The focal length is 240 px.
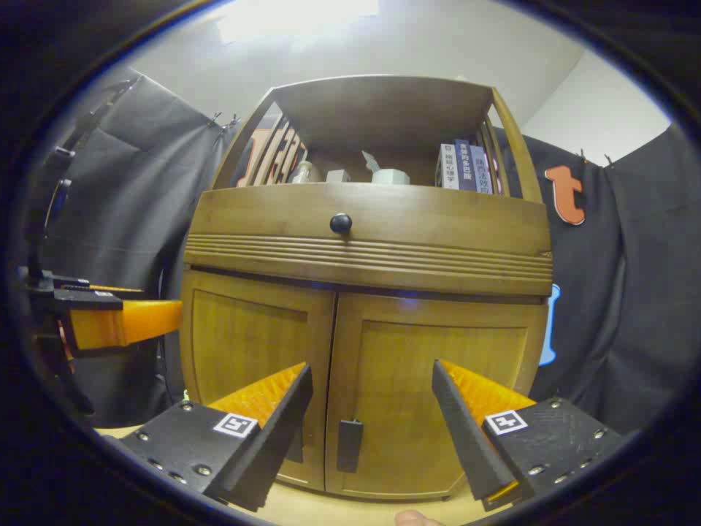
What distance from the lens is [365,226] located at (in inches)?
10.98

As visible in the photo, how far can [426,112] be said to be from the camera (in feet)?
1.682

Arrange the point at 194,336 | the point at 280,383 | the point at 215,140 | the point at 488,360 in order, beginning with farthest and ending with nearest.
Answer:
the point at 215,140 → the point at 194,336 → the point at 488,360 → the point at 280,383

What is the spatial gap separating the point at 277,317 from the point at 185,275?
0.187 meters

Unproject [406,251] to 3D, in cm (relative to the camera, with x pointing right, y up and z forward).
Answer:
(6.4, 1.5, 26.2)

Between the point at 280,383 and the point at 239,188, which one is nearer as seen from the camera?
the point at 280,383

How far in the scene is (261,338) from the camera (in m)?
0.272

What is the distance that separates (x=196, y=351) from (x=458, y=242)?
416 millimetres

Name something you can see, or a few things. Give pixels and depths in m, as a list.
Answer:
- shoe cabinet [370, 343]: 0.250 m

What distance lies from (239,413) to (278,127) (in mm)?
740

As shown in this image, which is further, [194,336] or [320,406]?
[194,336]

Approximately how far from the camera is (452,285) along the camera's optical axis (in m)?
0.242

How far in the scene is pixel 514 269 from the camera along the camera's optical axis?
0.761 feet

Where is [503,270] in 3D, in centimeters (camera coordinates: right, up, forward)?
(18.0, -0.9, 23.5)

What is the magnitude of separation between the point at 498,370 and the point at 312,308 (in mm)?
244

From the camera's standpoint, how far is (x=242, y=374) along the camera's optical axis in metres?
0.267

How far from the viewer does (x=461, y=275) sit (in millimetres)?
243

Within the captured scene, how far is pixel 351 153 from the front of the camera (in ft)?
2.432
